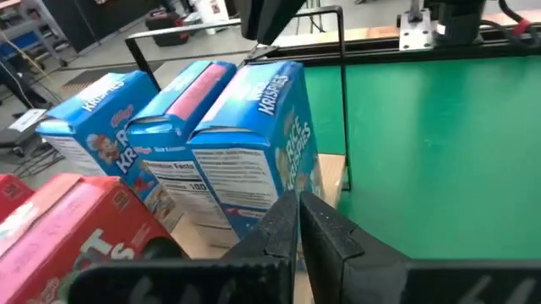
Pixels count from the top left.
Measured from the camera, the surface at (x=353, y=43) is 51.5 cm away.
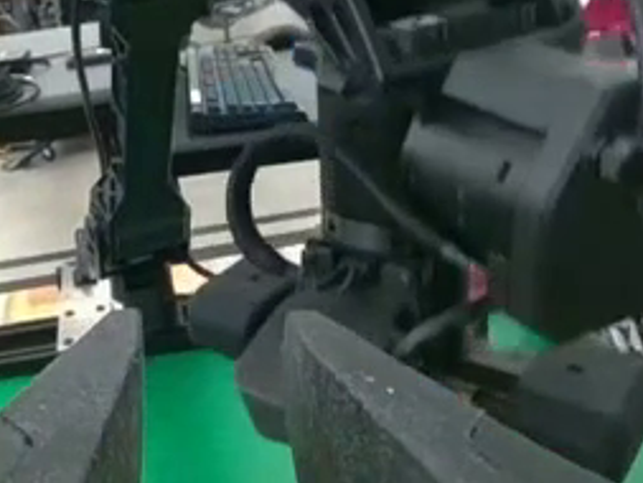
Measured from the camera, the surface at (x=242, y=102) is 113.1 cm away.
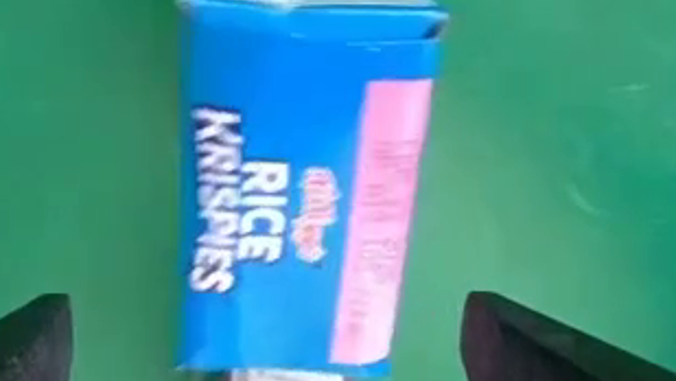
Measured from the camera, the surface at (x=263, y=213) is 11.9 cm away.
